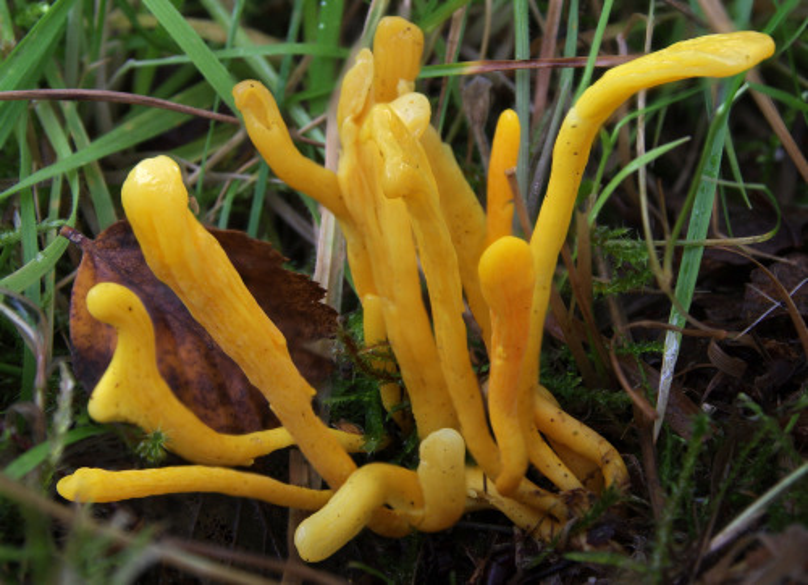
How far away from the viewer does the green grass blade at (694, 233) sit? ~6.0 inches
